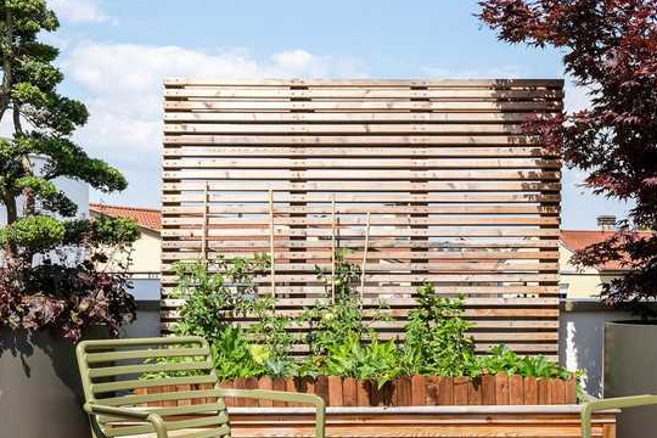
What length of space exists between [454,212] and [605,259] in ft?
3.74

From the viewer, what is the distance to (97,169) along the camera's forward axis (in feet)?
16.4

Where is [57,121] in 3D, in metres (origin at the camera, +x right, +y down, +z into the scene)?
(-1.42, -0.51, 4.99)

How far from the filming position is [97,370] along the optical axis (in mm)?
3669

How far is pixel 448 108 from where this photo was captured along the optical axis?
593cm

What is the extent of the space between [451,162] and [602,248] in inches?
47.7

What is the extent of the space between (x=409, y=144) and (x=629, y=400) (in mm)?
2867

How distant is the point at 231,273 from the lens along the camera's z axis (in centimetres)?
561

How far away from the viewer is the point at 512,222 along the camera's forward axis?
5.83 m

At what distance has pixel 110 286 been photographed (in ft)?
15.9

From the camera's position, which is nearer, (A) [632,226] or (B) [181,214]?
(A) [632,226]

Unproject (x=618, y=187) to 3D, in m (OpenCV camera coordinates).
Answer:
(1.54, -0.16, 4.86)

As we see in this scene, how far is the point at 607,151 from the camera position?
16.5ft

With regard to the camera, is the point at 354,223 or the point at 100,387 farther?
the point at 354,223

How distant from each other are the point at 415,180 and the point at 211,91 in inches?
55.8

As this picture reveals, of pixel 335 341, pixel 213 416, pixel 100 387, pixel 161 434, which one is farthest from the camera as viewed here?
pixel 335 341

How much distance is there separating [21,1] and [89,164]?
87 centimetres

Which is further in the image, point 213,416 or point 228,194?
point 228,194

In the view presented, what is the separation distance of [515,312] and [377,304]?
87cm

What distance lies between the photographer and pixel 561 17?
4.95 meters

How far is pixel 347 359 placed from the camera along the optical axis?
4804 mm

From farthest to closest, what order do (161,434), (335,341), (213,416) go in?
(335,341) → (213,416) → (161,434)

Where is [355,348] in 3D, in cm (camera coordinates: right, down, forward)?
(15, 69, 491)
